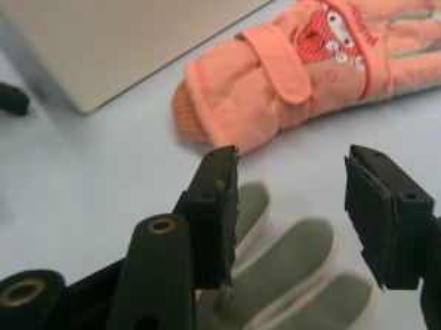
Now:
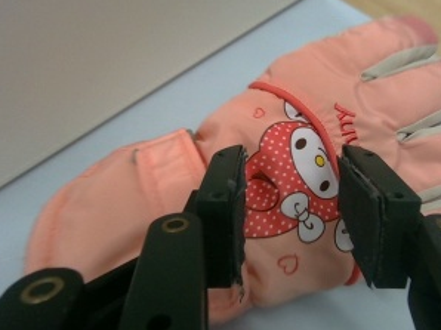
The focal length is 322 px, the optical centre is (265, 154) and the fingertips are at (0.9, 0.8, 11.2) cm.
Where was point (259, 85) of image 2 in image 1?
out of view
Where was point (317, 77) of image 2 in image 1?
out of view
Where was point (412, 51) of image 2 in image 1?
out of view
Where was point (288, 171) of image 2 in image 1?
[326, 31]
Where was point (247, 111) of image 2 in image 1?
[300, 8]
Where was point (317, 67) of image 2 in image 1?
out of view
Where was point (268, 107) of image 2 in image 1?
[312, 4]
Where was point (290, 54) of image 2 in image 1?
out of view
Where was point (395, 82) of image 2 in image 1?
out of view
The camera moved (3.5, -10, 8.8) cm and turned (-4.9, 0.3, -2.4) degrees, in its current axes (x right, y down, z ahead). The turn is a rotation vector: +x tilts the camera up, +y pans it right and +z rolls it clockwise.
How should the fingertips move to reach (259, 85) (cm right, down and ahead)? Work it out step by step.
Match in image 1: out of view, so can't triangulate
Depth by eye ≈ 12.5 cm
Right of the camera = (x - centre x) × depth / focal length = (259 - 265) × 12.5 / 322 = -0.2 cm
Down from the camera = (y - centre y) × depth / focal length = (85 - 154) × 12.5 / 322 = -2.7 cm
From the fingertips = (right, down, depth) - fingertips = (-0.2, -2.7, 12.5) - (0.9, 0.8, 11.2) = (-1.1, -3.5, 1.3) cm
Between the fingers? no
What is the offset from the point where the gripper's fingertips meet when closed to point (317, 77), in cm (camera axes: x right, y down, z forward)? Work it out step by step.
Match in image 1: out of view, so can't triangulate
Depth by eye ≈ 12.3 cm
Right of the camera = (x - centre x) × depth / focal length = (317 - 265) × 12.3 / 322 = 2.0 cm
Down from the camera = (y - centre y) × depth / focal length = (77 - 154) × 12.3 / 322 = -2.9 cm
From the fingertips = (right, down, depth) - fingertips = (2.0, -2.9, 12.3) - (0.9, 0.8, 11.2) = (1.1, -3.7, 1.1) cm
Between the fingers? no
